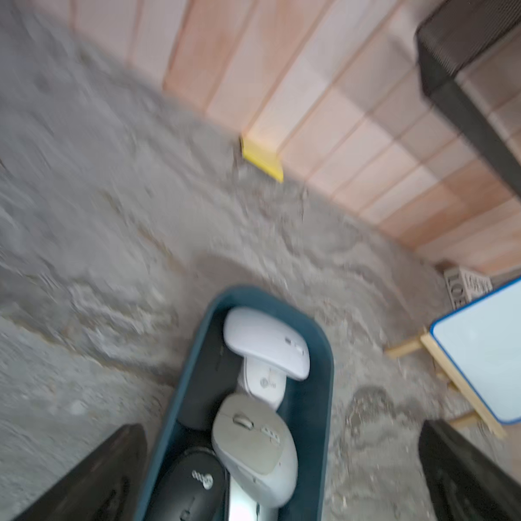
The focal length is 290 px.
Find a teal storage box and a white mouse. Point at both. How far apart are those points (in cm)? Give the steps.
Teal storage box: pixel (305, 406), depth ≈ 33.8 cm
White mouse: pixel (259, 337), depth ≈ 31.2 cm
Difference across the image ≈ 9.5 cm
Depth difference = 33.8 − 31.2 = 2.6 cm
Total distance = √(difference across the image² + depth difference²) = √(9.5² + 2.6²) = 9.8 cm
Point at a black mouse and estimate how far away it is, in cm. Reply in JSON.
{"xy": [187, 498], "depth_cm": 24.3}
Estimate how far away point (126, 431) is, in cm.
8.4
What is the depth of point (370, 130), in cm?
44.9
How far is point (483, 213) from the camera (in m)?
0.601
